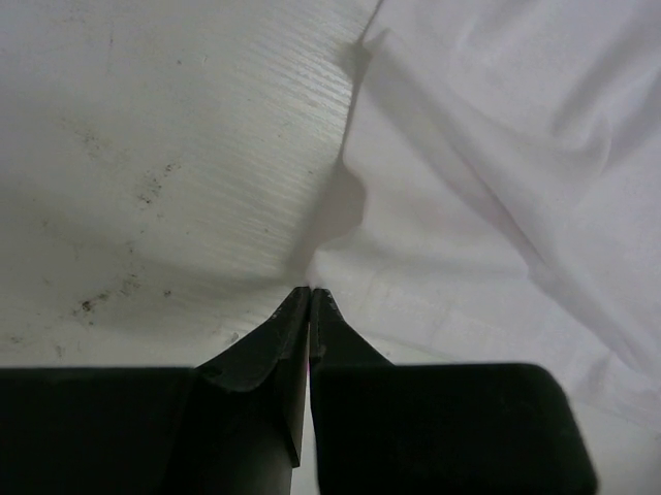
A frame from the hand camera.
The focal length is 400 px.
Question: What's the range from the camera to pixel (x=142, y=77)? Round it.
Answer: Approximately 5 inches.

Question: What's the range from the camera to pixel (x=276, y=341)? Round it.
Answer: Approximately 4 inches.

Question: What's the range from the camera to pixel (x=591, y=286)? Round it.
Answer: Approximately 7 inches.

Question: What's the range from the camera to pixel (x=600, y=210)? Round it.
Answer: Approximately 8 inches.

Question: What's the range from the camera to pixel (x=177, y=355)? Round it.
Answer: Approximately 6 inches.

